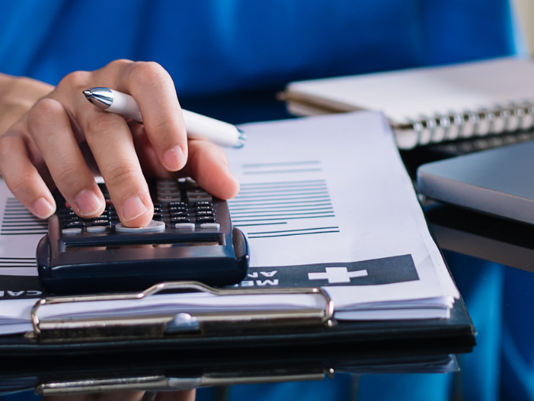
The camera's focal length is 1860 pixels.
(1) What depth does the camera see the metal clip on clipboard located at column 177, row 320 at?
Options: 67.6 cm | 99.2 cm
Solution: 67.6 cm
(2) What size is the metal clip on clipboard located at column 177, row 320 along its longest edge?
Options: 19.6 cm | 35.1 cm | 6.1 cm | 10.9 cm
Solution: 10.9 cm
